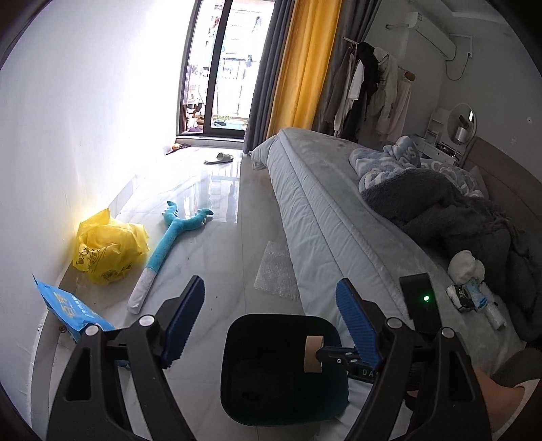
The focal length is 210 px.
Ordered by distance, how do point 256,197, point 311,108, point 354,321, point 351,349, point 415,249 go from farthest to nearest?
point 311,108
point 256,197
point 415,249
point 351,349
point 354,321

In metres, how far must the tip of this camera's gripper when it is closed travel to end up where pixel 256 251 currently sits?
0.786

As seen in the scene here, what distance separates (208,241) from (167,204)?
0.348m

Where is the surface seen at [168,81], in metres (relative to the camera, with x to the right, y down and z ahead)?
(-0.844, -1.193, 1.287)

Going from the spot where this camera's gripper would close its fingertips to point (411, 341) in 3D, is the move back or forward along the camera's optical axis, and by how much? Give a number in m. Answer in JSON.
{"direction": "back", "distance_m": 0.073}

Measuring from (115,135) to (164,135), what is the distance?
0.835 metres

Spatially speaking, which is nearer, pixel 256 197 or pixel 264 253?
pixel 264 253

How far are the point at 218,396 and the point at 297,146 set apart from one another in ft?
3.144

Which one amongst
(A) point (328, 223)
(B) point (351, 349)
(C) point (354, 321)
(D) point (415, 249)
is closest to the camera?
(C) point (354, 321)

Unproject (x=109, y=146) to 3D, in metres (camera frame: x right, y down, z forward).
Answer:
(-0.783, -0.386, 0.745)

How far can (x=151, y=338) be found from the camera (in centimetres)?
6.4

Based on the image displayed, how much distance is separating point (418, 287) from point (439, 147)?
262.2 centimetres

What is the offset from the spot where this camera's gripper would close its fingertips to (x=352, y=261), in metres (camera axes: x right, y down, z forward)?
(0.157, 0.035, 0.240)

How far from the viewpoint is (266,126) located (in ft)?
5.654

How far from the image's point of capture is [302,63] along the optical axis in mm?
1380

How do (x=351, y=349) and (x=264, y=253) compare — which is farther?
(x=264, y=253)

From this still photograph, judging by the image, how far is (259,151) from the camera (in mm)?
1249

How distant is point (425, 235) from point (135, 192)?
1.414m

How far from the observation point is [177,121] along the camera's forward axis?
1.801m

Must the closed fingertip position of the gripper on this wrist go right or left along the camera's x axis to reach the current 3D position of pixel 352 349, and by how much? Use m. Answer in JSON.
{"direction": "right", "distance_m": 0.097}

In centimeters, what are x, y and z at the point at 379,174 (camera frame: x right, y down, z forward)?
(24.3, -11.1, 40.6)

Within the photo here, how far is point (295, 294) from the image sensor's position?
75.4 cm

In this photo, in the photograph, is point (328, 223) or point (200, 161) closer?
point (328, 223)

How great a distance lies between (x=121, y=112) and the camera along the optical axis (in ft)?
2.514

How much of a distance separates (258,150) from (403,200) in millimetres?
1031

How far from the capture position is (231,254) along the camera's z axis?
873mm

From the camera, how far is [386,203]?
0.401 m
